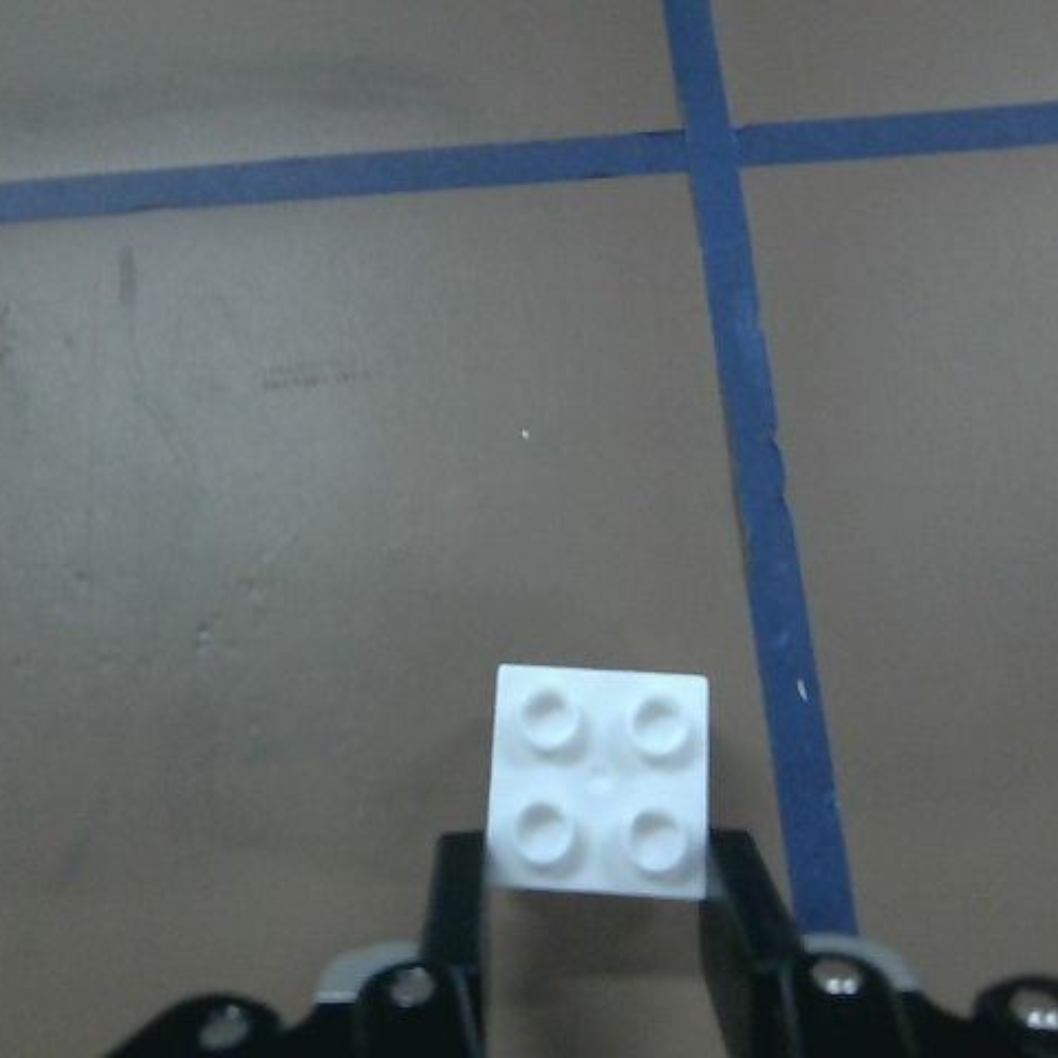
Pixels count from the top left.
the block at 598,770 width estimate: 31 mm
